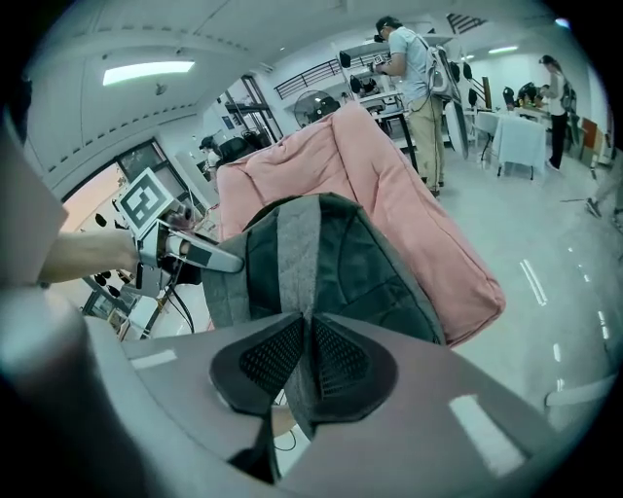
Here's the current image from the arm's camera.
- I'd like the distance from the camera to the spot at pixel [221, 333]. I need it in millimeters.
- 66 millimeters or so.
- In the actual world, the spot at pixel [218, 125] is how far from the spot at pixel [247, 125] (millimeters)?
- About 1117 millimeters apart.
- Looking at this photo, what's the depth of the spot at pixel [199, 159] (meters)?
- About 2.308 meters from the camera.
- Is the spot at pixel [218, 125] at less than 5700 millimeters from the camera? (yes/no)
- yes
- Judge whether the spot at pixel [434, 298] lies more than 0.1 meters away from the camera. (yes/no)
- yes
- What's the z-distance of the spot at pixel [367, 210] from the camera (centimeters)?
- 46.8 centimeters, roughly.
